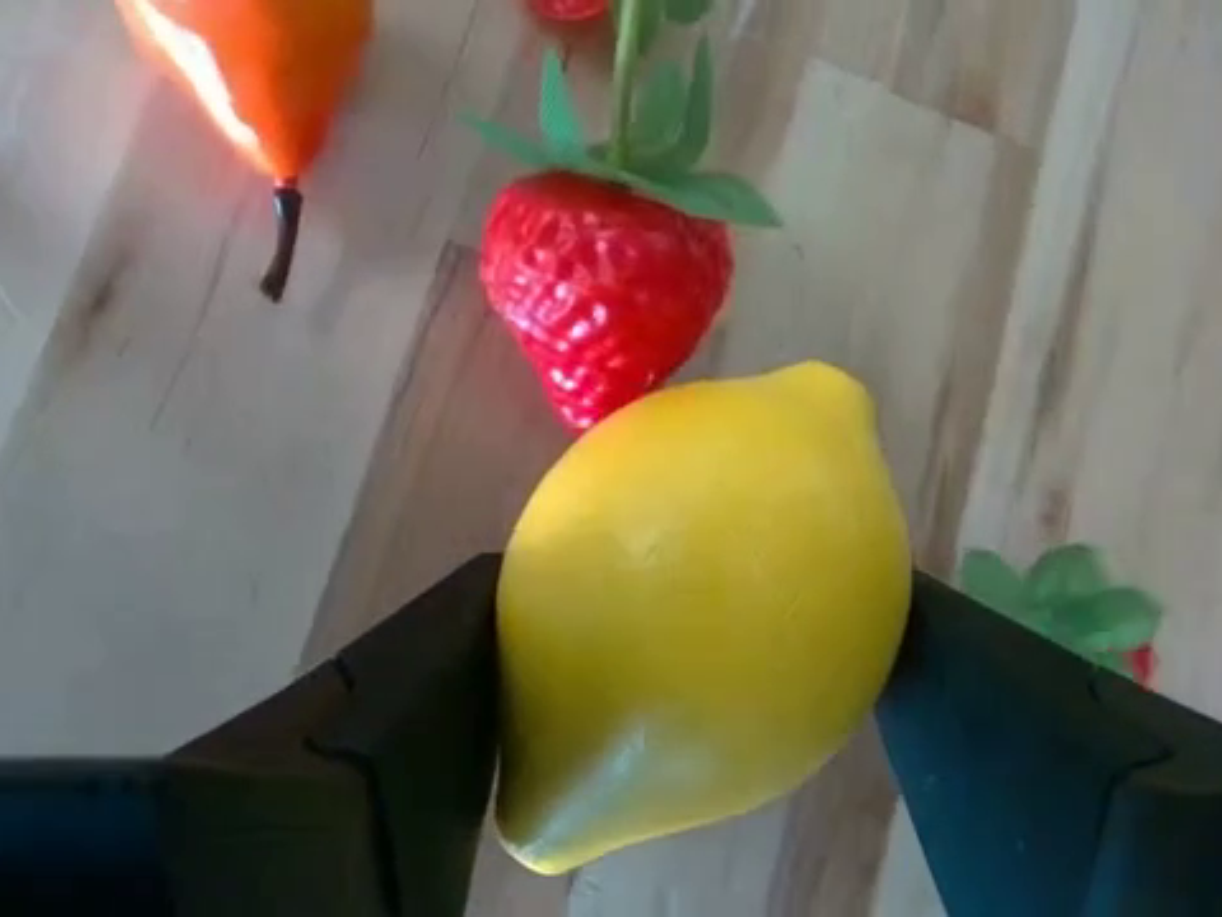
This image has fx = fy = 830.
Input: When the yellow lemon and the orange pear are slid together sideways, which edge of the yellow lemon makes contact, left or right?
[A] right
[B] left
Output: B
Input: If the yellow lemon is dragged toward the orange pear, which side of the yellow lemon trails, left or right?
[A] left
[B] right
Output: B
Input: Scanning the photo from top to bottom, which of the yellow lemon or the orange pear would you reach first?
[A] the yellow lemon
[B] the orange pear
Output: B
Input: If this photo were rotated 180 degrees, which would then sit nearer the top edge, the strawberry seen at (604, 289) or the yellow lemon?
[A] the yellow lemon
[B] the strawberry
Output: A
